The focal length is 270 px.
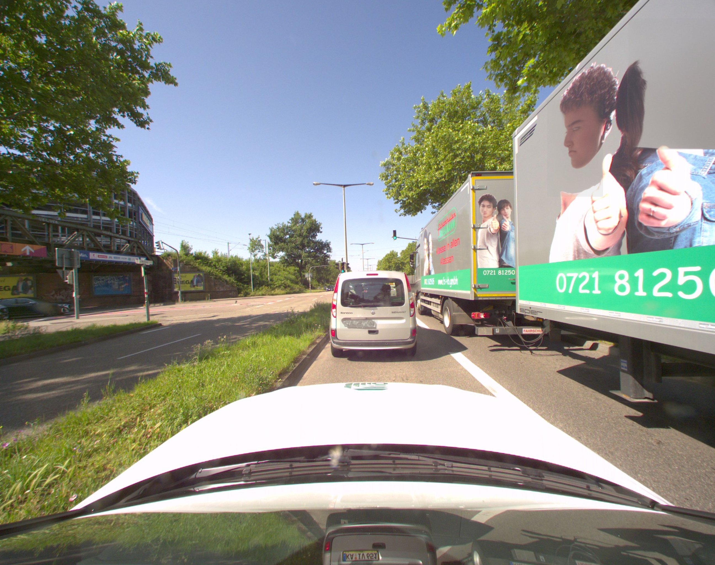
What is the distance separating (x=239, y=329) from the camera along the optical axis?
1016 cm

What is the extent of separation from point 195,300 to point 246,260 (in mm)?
22817

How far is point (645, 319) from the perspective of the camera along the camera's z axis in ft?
6.74

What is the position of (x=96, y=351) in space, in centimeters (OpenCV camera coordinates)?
(-771, 203, 775)

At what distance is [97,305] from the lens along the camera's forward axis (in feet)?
110

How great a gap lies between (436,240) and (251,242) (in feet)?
172

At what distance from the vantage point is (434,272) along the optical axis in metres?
9.06

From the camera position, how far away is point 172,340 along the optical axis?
874 cm

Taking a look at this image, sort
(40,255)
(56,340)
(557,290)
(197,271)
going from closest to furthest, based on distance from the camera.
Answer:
(557,290)
(56,340)
(40,255)
(197,271)

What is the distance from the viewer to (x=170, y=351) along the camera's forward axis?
6.93 meters

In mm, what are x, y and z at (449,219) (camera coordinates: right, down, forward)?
(2322, -1625, 7122)

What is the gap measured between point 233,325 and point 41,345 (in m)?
5.36

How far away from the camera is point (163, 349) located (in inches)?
287

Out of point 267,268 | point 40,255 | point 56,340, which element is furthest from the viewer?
point 267,268

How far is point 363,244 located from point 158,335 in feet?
168

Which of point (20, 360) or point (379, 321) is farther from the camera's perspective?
point (20, 360)

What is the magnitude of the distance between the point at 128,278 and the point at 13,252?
12.7m

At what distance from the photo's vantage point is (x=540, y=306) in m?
3.40

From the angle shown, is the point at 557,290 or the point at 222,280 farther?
the point at 222,280

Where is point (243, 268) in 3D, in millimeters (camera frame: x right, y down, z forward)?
(-20251, -2115, 45377)

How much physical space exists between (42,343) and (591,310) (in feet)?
42.4

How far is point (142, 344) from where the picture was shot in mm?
8376

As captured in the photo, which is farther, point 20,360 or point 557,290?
point 20,360
